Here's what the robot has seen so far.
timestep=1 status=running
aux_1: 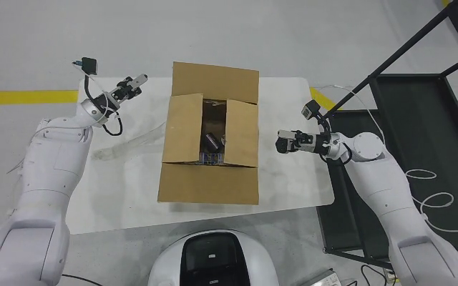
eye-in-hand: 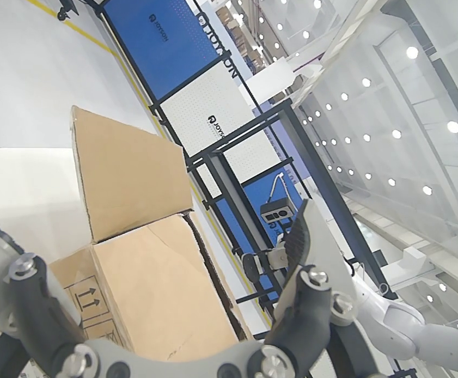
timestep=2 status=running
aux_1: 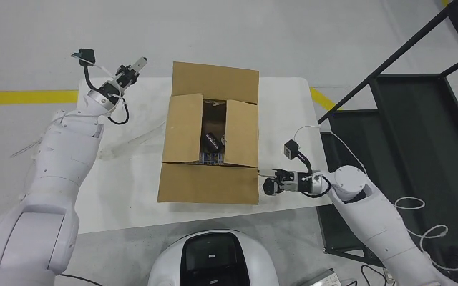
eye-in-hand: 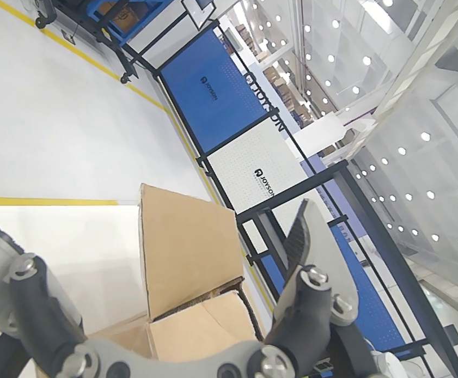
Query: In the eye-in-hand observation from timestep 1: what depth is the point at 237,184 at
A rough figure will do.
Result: 1.4 m
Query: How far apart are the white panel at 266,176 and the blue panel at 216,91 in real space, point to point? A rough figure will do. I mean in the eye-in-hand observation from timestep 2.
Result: 1.3 m
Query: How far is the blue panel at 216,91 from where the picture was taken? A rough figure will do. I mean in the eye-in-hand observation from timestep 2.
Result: 3.5 m
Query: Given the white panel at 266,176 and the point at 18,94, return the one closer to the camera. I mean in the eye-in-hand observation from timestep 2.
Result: the point at 18,94
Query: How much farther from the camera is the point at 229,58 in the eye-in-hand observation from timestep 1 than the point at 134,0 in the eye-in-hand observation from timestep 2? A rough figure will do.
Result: 0.5 m
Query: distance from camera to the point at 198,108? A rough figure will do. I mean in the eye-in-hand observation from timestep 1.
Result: 3.2 m
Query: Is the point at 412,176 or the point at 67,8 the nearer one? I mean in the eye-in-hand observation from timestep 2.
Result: the point at 67,8
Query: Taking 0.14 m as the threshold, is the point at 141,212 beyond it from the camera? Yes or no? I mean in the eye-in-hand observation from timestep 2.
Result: yes
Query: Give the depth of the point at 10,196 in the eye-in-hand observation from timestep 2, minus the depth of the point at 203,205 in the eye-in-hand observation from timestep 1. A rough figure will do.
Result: -2.4 m
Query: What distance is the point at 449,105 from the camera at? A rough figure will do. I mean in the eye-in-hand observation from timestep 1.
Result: 5.6 m
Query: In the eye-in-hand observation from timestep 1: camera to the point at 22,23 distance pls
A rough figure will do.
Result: 1.5 m
